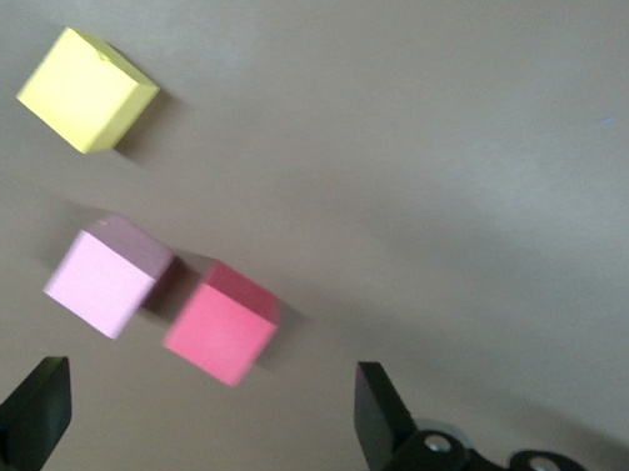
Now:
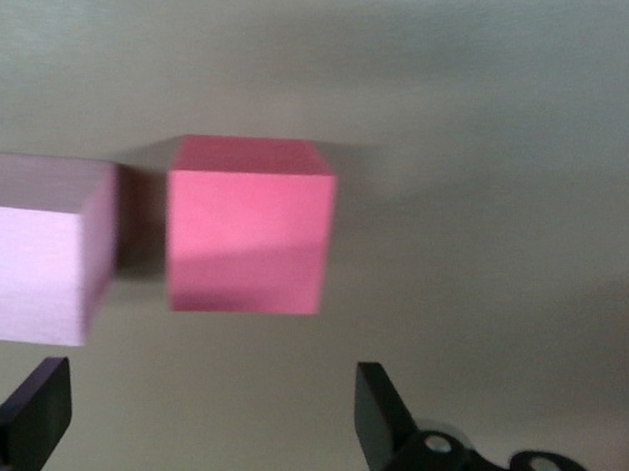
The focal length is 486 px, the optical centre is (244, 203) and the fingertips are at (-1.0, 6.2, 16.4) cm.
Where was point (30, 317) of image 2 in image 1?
[96, 311]
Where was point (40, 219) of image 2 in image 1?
[132, 270]
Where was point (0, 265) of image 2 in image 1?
[100, 279]
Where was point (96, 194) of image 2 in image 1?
[159, 268]
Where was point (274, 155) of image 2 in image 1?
[256, 298]
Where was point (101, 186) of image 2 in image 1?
[163, 265]
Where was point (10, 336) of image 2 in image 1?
[81, 315]
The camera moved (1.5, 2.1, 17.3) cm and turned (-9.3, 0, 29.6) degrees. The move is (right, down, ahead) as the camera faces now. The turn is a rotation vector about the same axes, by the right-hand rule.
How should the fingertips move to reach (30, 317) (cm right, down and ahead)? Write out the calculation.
Match in image 1: (96, 311)
Lens distortion: small
Corrected for the turn = (96, 311) rotated by (9.3, 0, -29.6) degrees = (152, 290)
Parallax in x = 152 - 30 = 122 px
Pixels from centre = 152 - 244 = -92 px
Depth = (focal length · move right - pixels from centre · move ahead) / parallax = (486 · 1.5 - (-92) · 17.3) / 122 = (729 - (-1591.6)) / 122 = 2320.6 / 122 = 19.0 cm
Right of the camera = (x - centre x) · depth / focal length = (30 - 244) · 19.0 / 486 = -8.4 cm
Down from the camera = (y - centre y) · depth / focal length = (317 - 203) · 19.0 / 486 = 4.5 cm
From the fingertips = (right, down, depth) - fingertips = (-8.4, 4.5, 19.0) - (-1.0, 6.2, 16.4) = (-7.4, -1.7, 2.6) cm
Between the fingers? no
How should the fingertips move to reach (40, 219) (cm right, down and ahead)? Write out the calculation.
Match in image 1: (132, 270)
Lens distortion: small
Corrected for the turn = (132, 270) rotated by (9.3, 0, -29.6) degrees = (161, 240)
Parallax in x = 161 - 40 = 121 px
Pixels from centre = 161 - 244 = -83 px
Depth = (focal length · move right - pixels from centre · move ahead) / parallax = (486 · 1.5 - (-83) · 17.3) / 121 = (729 - (-1435.9)) / 121 = 2164.9 / 121 = 17.9 cm
Right of the camera = (x - centre x) · depth / focal length = (40 - 244) · 17.9 / 486 = -7.5 cm
Down from the camera = (y - centre y) · depth / focal length = (219 - 203) · 17.9 / 486 = 0.6 cm
From the fingertips = (right, down, depth) - fingertips = (-7.5, 0.6, 17.9) - (-1.0, 6.2, 16.4) = (-6.5, -5.6, 1.5) cm
Between the fingers? no
